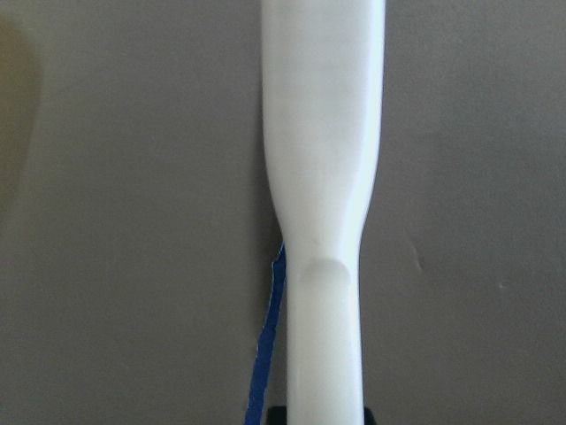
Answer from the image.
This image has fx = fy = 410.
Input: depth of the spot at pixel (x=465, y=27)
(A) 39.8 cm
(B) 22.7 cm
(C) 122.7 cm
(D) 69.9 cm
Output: B
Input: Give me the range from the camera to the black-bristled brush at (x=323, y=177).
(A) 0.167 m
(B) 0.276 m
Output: A
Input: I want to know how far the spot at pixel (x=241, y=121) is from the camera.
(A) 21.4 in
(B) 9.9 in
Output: B
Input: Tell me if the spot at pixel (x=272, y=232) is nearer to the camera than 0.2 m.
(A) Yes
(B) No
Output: B
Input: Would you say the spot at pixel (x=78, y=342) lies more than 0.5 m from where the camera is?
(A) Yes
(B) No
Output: B
